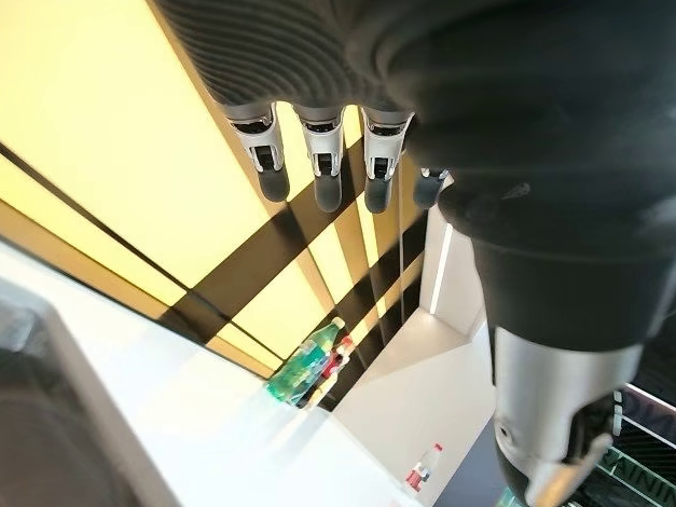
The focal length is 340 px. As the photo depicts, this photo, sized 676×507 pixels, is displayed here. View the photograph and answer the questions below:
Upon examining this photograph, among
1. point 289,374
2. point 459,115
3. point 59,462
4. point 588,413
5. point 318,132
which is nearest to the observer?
point 459,115

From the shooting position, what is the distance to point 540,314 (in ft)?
0.223

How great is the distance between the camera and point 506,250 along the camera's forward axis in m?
0.064

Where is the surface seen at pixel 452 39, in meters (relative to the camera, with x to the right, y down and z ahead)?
(0.016, -0.029, 0.047)

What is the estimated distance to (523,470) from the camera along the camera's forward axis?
0.092m

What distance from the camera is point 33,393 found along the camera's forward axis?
0.716 feet

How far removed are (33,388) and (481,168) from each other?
0.974ft

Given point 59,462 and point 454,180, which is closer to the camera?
point 454,180

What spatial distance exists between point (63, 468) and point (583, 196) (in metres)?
0.291

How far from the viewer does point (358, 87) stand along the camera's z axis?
75 mm

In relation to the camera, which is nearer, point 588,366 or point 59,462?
point 588,366

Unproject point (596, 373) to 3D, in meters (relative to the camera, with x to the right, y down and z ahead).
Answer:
(0.055, 0.026, 0.070)

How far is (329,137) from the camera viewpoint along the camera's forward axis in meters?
0.139

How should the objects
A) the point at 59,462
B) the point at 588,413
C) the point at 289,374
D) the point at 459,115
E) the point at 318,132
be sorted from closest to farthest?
the point at 459,115 < the point at 588,413 < the point at 318,132 < the point at 59,462 < the point at 289,374

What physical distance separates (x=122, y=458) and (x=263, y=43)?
24.7cm

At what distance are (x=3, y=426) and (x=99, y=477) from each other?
0.224 ft

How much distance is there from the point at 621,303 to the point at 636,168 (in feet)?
0.087

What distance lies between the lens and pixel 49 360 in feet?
0.760

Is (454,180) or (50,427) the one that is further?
(50,427)

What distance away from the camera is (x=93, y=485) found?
19.5cm

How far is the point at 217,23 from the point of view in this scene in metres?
0.064

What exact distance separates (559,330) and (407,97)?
0.180 ft

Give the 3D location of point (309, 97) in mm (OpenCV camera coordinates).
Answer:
(-7, -36, 81)
